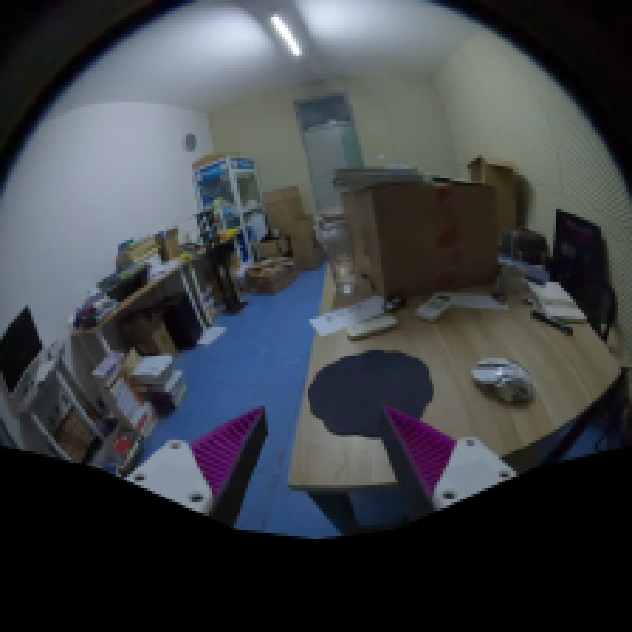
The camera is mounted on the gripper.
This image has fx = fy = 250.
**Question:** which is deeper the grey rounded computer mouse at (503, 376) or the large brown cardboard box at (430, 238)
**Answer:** The large brown cardboard box

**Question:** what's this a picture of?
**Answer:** a gripper's view of a wooden table with a cardboard box and a dark mat on it, in a messy office or workshop type room.

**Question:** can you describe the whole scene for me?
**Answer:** it's a cluttered room with a blue floor, seen through a round wide-angle lens with two purple and black gripper fingers at the bottom. on the right there's a wooden table holding a big box, a dark wavy-edged mat and some small items. along the left wall there's a messy desk with stacks of stuff, and a door stands at the back.

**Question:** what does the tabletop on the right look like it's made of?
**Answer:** light wood or wood laminate

